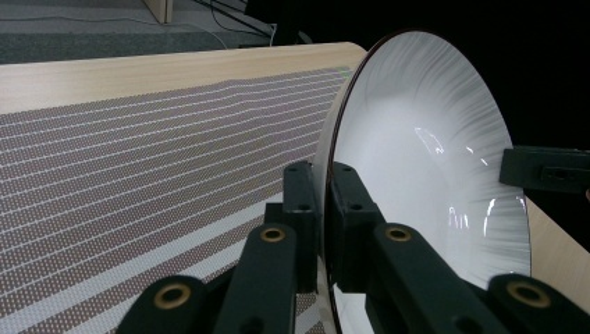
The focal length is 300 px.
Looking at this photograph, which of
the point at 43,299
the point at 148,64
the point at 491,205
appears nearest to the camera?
the point at 43,299

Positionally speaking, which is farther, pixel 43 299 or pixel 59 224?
pixel 59 224

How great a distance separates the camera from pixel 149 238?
213 millimetres

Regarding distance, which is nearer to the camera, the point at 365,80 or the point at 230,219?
the point at 365,80

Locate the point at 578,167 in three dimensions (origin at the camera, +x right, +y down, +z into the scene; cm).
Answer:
(16.6, 0.0, 17.6)

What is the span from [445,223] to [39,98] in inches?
13.07

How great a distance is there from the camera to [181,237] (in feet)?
0.726

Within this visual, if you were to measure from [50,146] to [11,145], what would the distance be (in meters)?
0.022

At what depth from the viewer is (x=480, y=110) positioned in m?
0.191

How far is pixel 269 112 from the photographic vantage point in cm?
34.6

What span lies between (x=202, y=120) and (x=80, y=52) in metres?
1.236

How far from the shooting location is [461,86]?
18.3cm

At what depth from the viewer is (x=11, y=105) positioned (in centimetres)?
24.0

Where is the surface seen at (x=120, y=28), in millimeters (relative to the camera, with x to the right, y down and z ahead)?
(-797, -633, 1366)

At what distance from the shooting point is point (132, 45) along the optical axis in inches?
52.08

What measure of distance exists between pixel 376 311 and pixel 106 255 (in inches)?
7.63

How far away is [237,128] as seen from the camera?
0.311 m
